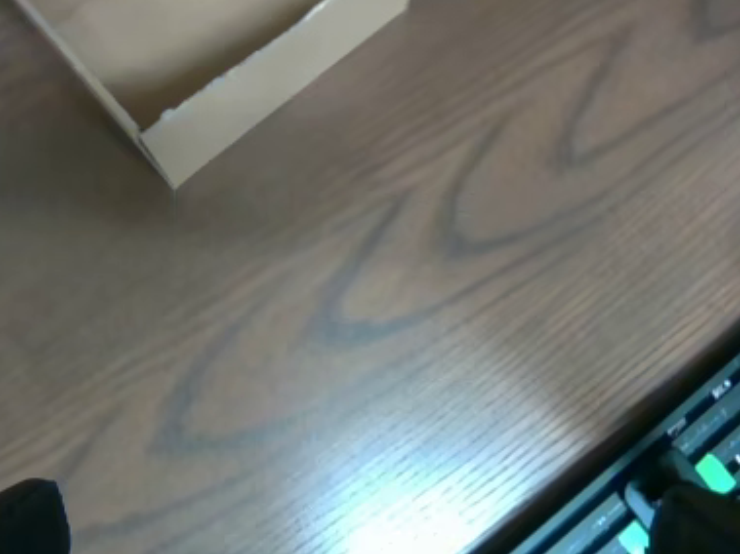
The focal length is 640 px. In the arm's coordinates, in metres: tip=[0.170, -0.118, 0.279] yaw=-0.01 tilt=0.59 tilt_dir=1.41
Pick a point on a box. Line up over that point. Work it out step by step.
Box: at (196, 28)
Where the gripper would land: (303, 412)
Error right in the picture: about -0.072 m
Error up in the picture: about 0.239 m
Picture right, in the arm's axes = (cos(yaw), sin(yaw)) = (cos(-0.01), sin(-0.01)) = (1.000, -0.010)
Picture up, in the arm's axes = (-sin(yaw), cos(yaw)) = (0.010, 1.000)
Move = error right * picture right + error up * picture up = -0.072 * (1.000, -0.010) + 0.239 * (0.010, 1.000) = (-0.070, 0.240) m
New position = tip + move = (0.170, -0.118) + (-0.070, 0.240) = (0.100, 0.122) m
Length of the move = sqrt((-0.070)^2 + 0.240^2) = 0.250 m
Lined up before moving (within 0.02 m)? 0.250 >= 0.02, so no
